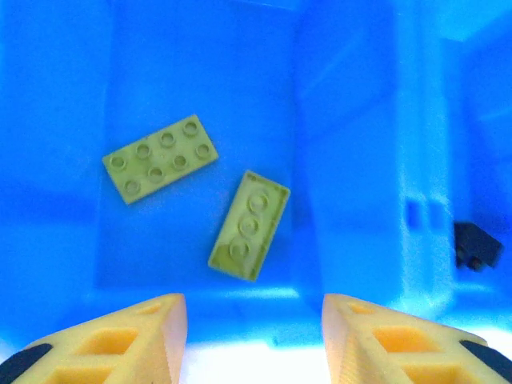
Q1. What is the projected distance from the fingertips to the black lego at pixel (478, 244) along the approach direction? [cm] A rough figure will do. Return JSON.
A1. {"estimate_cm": 11}

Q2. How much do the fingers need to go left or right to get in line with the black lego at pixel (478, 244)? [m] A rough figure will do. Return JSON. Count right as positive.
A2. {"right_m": 0.15}

